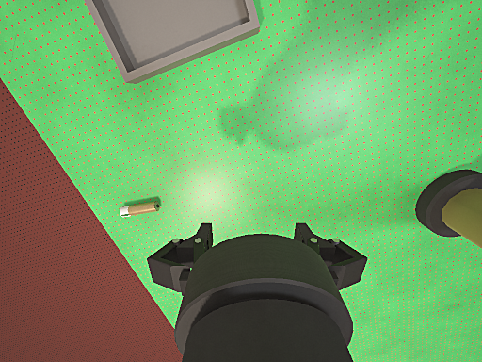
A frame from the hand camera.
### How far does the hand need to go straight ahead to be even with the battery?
The gripper's remaining advance to be level with the battery is 3.7 inches.

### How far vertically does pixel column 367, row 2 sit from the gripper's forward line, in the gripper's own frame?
Relative to where the jaws point in the wrist view, pixel column 367, row 2 is 7.1 inches up.

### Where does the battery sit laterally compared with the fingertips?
The side-to-side move that centers the gripper on the battery is 5.7 inches to the left.

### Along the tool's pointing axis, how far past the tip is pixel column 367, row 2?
Moving straight along its axis, the tool tip reaches the level of pixel column 367, row 2 after 4.4 inches.

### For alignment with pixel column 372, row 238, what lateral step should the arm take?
Lining my fingers up with pixel column 372, row 238 takes a sideways move of 7.1 inches to the right.

